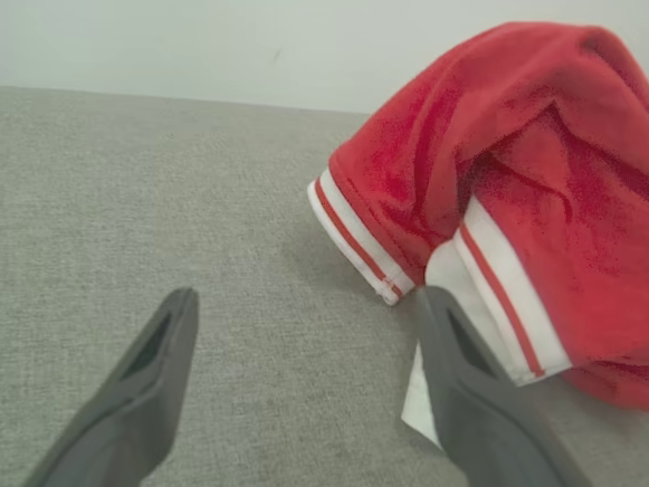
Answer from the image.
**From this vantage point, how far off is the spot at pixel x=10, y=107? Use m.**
0.332 m

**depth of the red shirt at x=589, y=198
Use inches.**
7.8 in

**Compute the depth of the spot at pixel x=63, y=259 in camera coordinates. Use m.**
0.218 m

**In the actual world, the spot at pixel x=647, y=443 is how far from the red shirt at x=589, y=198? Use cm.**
10.9 cm

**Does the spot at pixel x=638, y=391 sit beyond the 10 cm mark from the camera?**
yes

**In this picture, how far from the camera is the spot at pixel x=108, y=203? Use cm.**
25.9 cm

